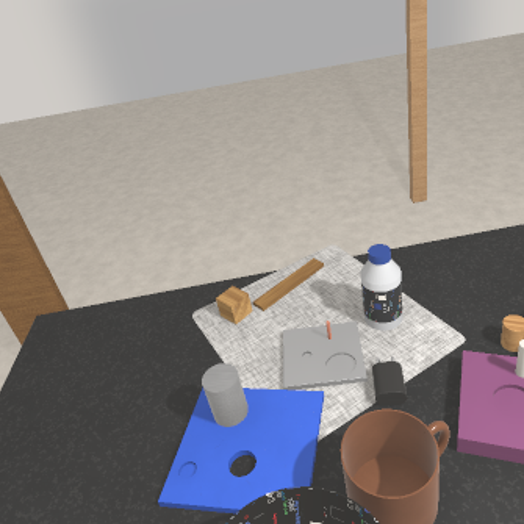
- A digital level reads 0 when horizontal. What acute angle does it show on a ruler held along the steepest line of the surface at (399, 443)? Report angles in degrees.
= 90
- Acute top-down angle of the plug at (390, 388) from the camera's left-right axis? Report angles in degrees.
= 85
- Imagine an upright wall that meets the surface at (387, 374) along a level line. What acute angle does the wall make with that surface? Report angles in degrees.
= 89
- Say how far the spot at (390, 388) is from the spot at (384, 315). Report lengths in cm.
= 12
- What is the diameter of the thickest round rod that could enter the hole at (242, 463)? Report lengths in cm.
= 3
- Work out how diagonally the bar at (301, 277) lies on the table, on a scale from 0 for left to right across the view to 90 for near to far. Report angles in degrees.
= 41
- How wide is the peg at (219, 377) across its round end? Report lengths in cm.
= 4
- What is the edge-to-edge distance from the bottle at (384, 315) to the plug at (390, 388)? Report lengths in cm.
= 6
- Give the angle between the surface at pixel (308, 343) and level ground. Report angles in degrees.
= 0
